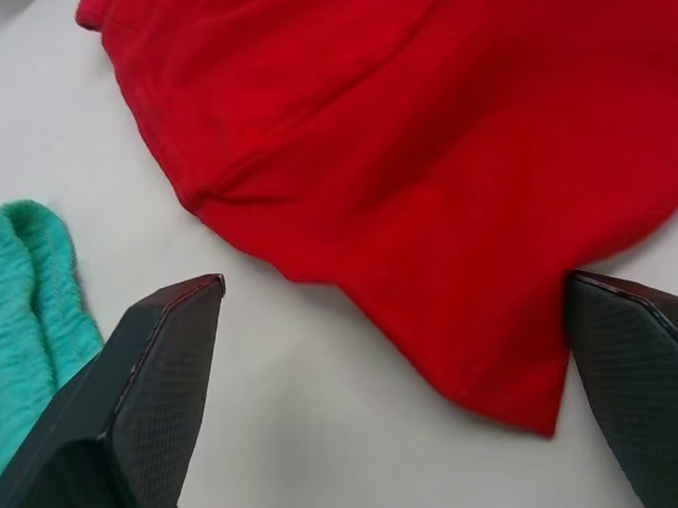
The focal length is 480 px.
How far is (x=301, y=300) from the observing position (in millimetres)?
123

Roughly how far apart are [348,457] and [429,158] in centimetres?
6.8

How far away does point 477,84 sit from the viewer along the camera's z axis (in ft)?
0.343

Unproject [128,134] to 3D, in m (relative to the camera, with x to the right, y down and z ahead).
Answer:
(-0.092, -0.052, 0.207)

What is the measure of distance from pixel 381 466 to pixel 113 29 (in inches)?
7.92

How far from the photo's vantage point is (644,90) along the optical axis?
9.5cm

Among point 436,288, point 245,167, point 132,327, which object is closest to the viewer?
point 132,327

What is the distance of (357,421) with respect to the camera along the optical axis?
0.104 metres

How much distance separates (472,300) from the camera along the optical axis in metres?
0.093

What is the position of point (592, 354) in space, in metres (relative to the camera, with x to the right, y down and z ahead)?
(0.044, 0.017, 0.082)

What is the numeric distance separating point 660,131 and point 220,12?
0.143m

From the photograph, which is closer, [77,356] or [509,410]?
[509,410]

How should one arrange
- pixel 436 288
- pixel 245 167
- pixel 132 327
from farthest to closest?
pixel 245 167, pixel 436 288, pixel 132 327

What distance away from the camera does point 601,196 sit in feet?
0.302

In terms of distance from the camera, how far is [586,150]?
96mm

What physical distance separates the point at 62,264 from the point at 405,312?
0.135 m

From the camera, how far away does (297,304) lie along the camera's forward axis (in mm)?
124

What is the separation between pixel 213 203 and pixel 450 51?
77mm

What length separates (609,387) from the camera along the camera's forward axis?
7.9cm

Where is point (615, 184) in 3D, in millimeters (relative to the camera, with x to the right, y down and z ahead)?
(54, -14, 92)

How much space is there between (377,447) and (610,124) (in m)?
0.082

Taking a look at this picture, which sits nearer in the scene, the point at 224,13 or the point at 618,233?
the point at 618,233
